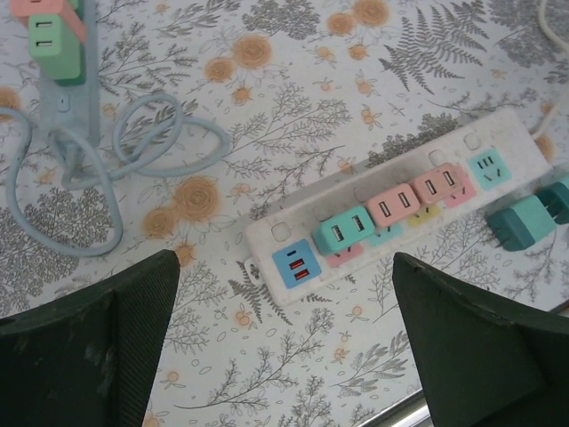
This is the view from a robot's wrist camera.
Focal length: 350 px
Prompt: The point at (448,405) or the point at (306,299), farther from camera?
Response: point at (306,299)

Prompt: The point at (390,16) or the white power strip at (264,252), farther from camera?
Response: point at (390,16)

Prompt: The point at (221,298) or the point at (459,55), farther from camera?
Response: point at (459,55)

Prompt: The point at (474,297) or the point at (484,107), farther from camera?
Response: point at (484,107)

